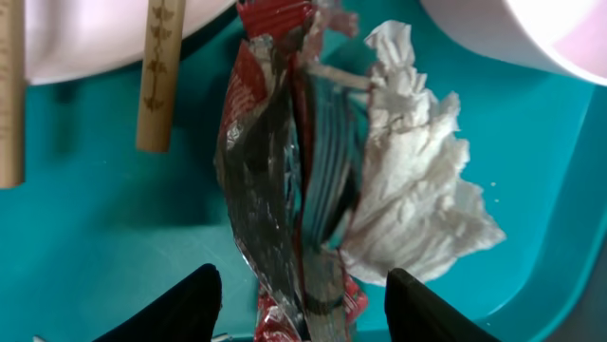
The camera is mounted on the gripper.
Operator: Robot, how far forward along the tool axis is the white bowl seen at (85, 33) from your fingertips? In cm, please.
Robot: 2.6 cm
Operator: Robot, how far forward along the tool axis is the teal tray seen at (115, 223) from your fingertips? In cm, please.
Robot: 2.0 cm
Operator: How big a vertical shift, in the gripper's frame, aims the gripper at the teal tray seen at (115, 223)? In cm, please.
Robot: up by 0.7 cm
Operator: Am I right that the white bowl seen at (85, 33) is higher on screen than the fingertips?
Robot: yes
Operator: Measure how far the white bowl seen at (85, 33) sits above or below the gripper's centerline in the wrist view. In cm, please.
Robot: up by 6.9 cm
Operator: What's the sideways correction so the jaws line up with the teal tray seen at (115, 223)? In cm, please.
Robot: left by 6.7 cm
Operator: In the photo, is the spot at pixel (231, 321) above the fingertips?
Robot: no
